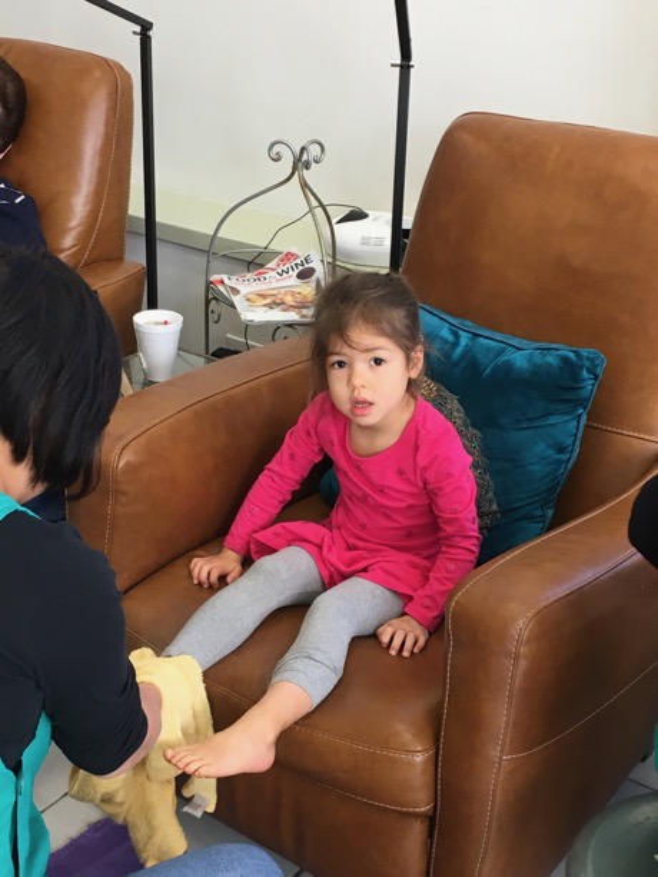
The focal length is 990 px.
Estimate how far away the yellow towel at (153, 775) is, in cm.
129.0
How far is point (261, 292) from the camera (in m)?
2.137
